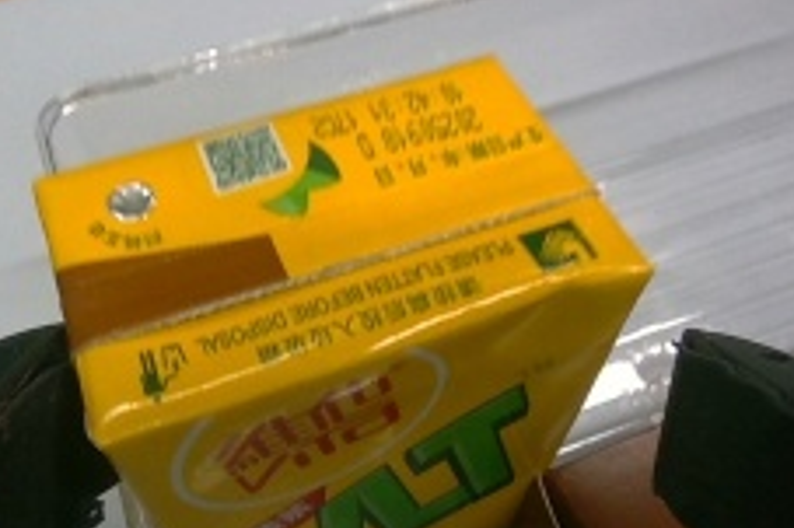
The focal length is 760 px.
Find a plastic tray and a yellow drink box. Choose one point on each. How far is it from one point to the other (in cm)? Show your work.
Plastic tray: at (781, 75), depth ~ 26.1 cm
Yellow drink box: at (351, 267), depth ~ 8.4 cm
Offset in the image plane ~ 18.1 cm
Depth offset = 26.1 - 8.4 = 17.7 cm
Distance = sqrt(offset in the image plane**2 + depth offset**2) = sqrt(18.1**2 + 17.7**2) = 25.3 cm
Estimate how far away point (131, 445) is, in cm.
7.9
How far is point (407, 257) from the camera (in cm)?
8.4
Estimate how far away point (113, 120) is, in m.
0.270
